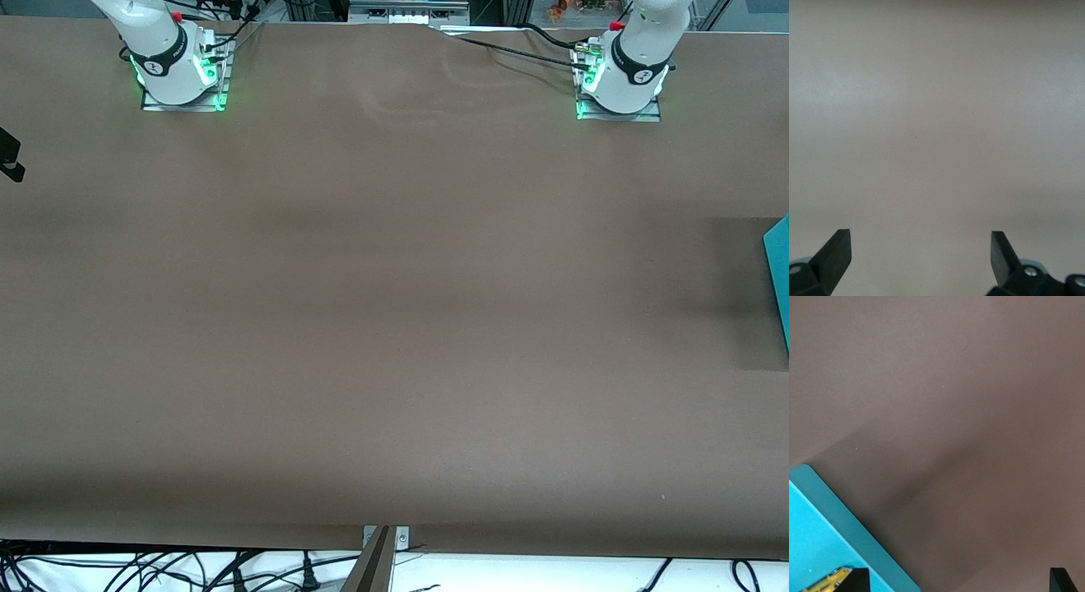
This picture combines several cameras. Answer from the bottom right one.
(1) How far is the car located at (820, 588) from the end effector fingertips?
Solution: The car located at (820, 588) is 42.5 cm away.
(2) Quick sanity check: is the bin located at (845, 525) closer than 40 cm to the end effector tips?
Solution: yep
